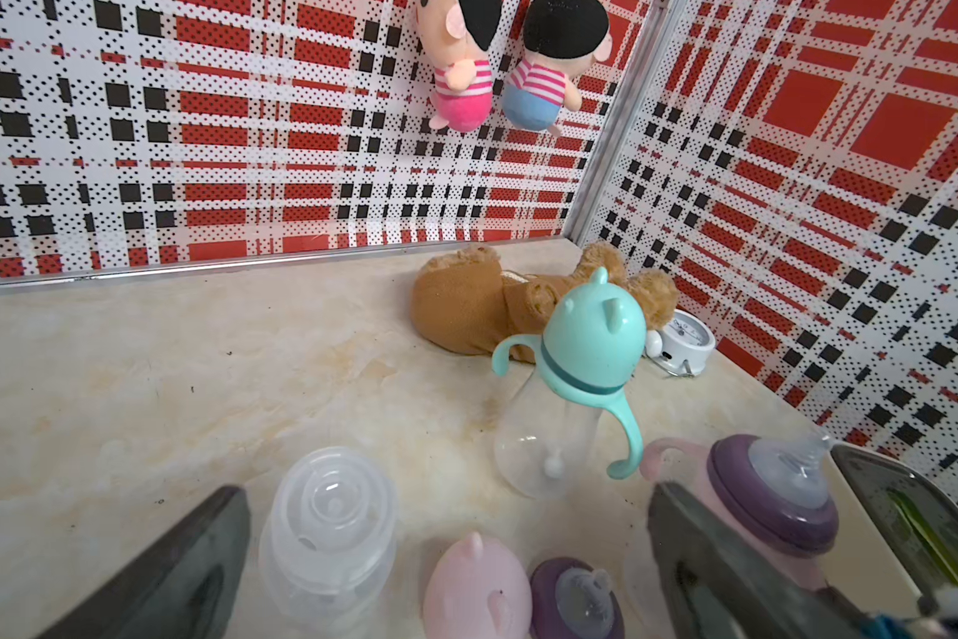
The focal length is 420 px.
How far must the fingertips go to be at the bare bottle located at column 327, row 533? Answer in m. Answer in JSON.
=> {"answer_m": 0.10}
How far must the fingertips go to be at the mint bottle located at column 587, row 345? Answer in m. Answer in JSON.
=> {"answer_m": 0.22}
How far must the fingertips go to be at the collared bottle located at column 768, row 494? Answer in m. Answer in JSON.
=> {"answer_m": 0.24}
